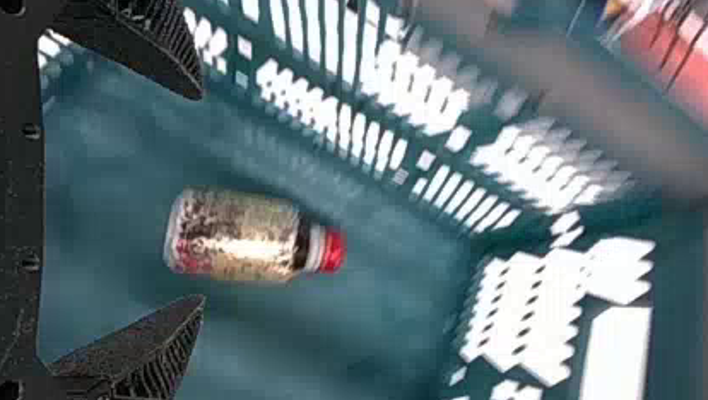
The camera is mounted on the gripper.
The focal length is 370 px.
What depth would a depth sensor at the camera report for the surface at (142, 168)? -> About 328 millimetres.
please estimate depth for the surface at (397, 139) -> About 304 millimetres.
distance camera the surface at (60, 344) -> About 281 millimetres.
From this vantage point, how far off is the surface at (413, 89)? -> About 245 millimetres.
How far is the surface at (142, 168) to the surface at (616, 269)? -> About 381 millimetres.
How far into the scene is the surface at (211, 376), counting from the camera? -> About 310 millimetres.
